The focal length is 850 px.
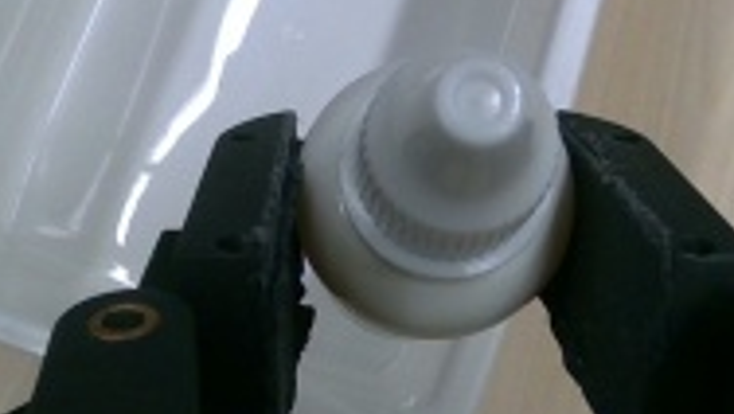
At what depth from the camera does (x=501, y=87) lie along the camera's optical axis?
0.255 feet

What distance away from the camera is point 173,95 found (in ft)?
1.005

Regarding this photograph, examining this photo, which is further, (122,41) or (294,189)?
(122,41)

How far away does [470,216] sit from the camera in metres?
0.083

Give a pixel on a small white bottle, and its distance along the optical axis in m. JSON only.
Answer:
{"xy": [431, 197], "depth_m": 0.083}

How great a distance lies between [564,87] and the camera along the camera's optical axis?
166 millimetres

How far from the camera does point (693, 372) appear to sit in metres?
0.077

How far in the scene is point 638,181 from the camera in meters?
0.087

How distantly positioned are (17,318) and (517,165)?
0.119 metres

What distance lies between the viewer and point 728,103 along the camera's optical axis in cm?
29.7

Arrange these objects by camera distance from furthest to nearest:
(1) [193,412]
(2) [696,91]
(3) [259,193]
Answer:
(2) [696,91] → (3) [259,193] → (1) [193,412]

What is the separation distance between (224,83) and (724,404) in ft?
0.822

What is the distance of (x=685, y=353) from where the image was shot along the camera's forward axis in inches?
3.02

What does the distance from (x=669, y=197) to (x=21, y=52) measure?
0.266 metres

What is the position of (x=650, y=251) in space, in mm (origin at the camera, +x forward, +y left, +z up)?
(78, -26, -4)

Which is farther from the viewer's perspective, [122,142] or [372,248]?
[122,142]

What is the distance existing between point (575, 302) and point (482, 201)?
0.021 meters

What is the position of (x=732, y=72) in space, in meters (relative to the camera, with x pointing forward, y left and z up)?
(0.299, -0.129, 0.048)
